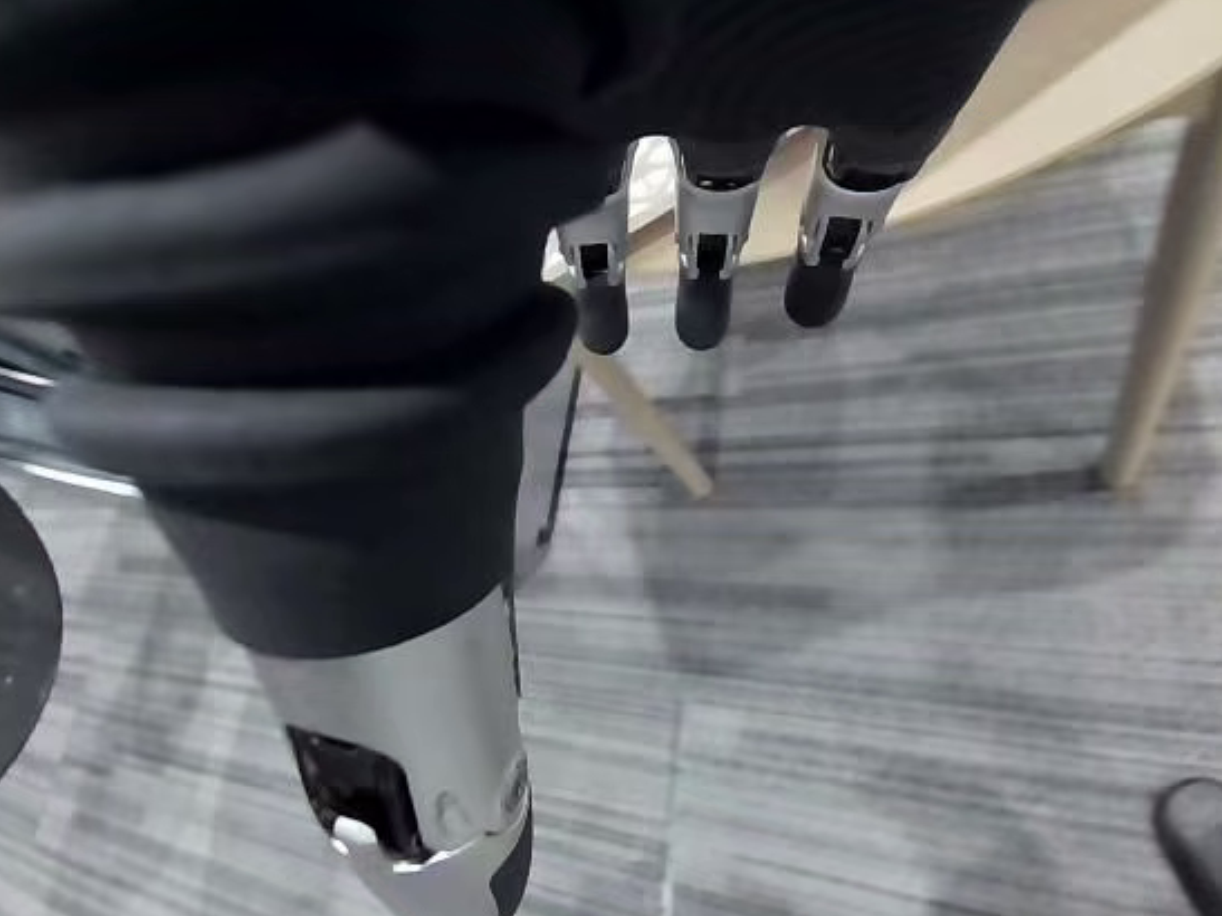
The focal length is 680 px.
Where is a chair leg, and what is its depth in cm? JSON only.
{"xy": [1220, 139], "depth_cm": 25.7}
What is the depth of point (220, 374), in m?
0.046
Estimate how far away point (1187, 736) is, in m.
0.474
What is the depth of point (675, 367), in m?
0.771
